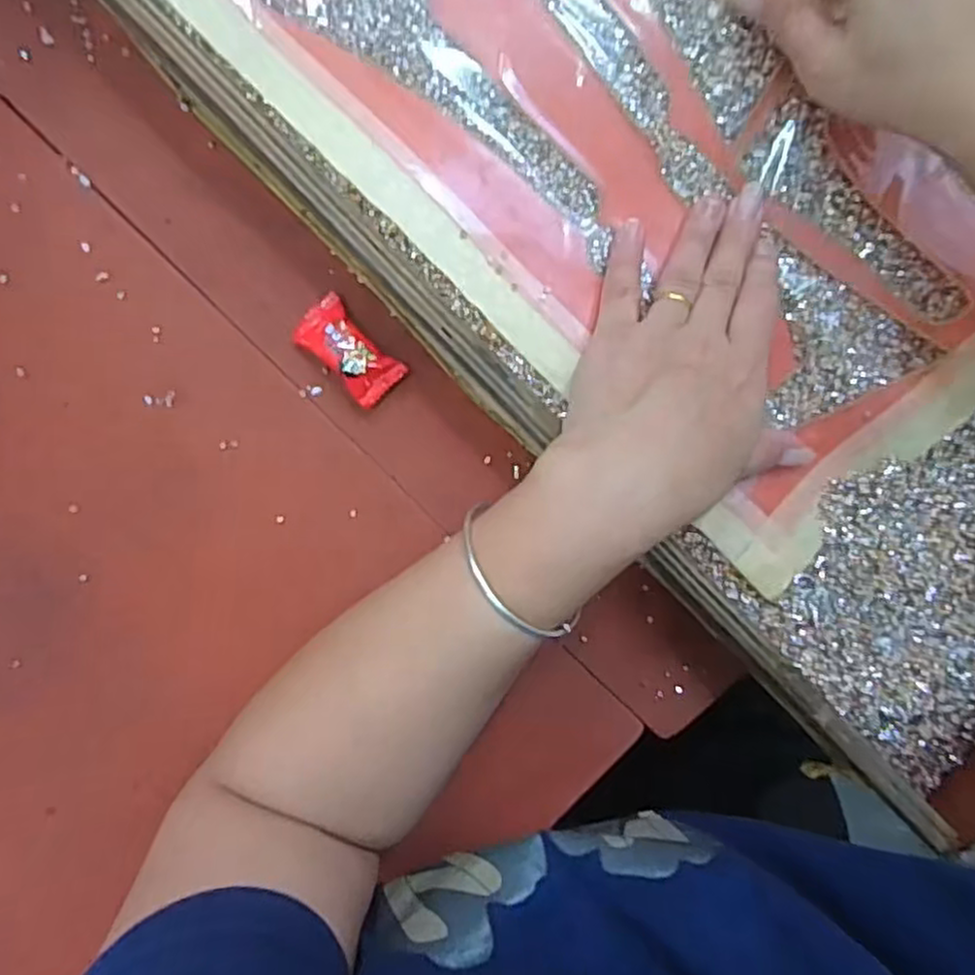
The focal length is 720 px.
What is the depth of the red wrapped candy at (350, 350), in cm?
33.1
